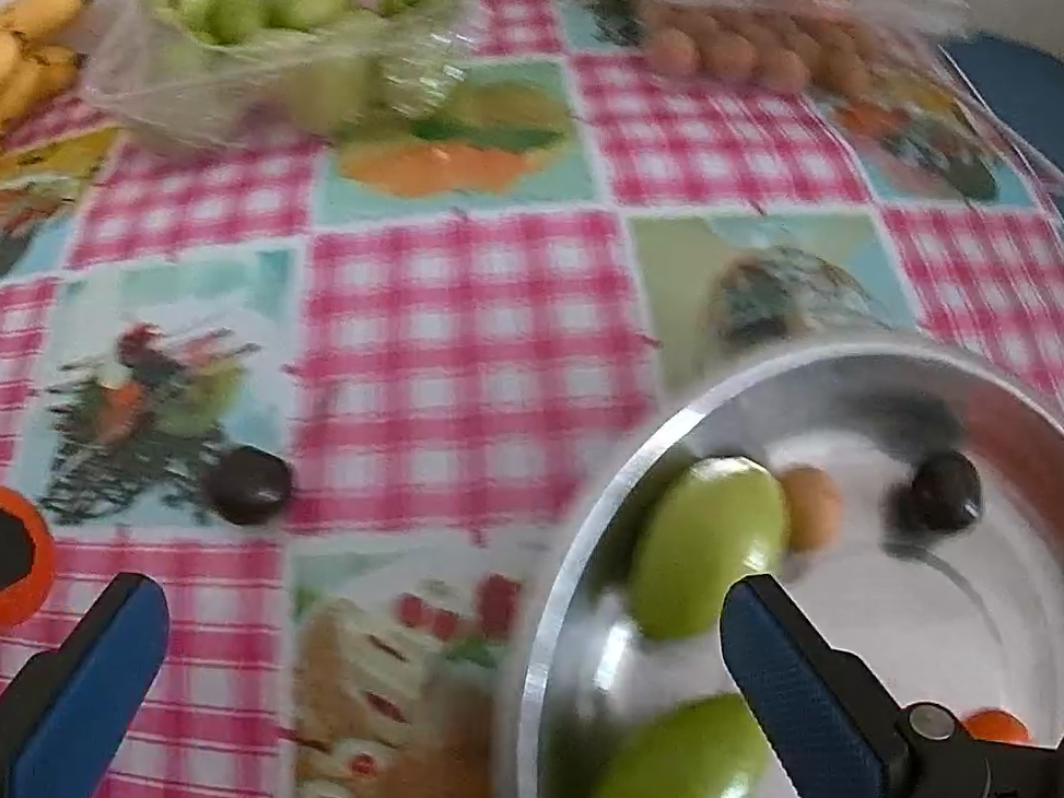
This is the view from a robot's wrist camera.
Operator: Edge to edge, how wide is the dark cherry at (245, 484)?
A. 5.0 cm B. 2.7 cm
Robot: B. 2.7 cm
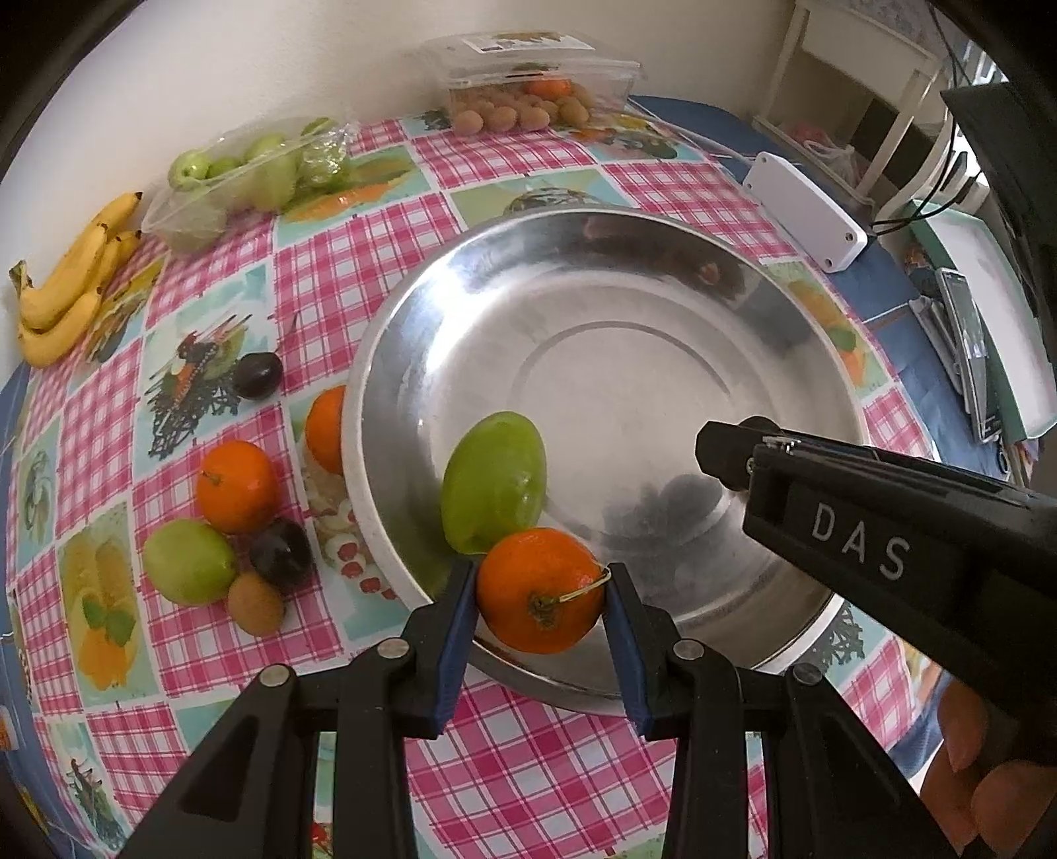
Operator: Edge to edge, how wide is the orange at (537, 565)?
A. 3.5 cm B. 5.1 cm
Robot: A. 3.5 cm
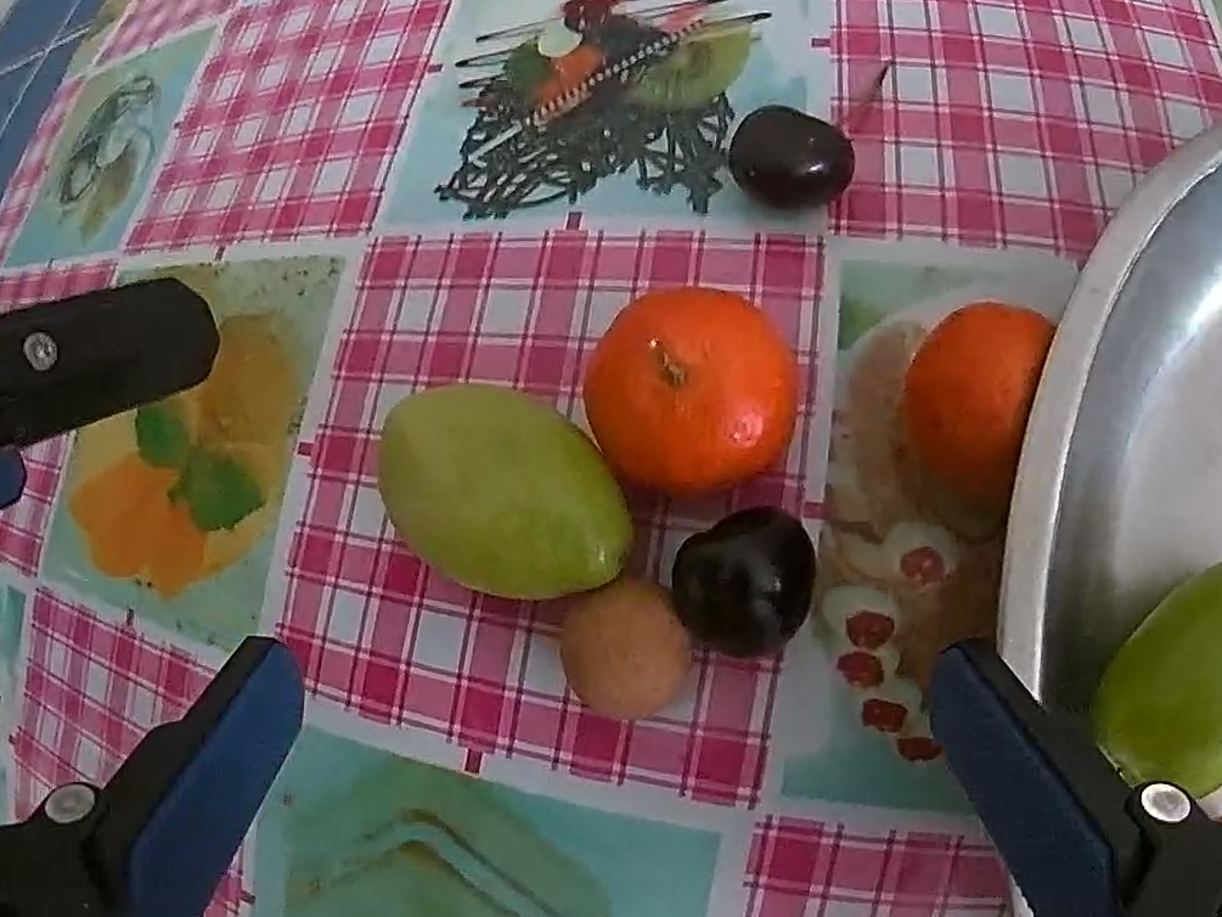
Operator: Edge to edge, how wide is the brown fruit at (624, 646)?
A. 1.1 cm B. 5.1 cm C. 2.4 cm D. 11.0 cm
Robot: C. 2.4 cm
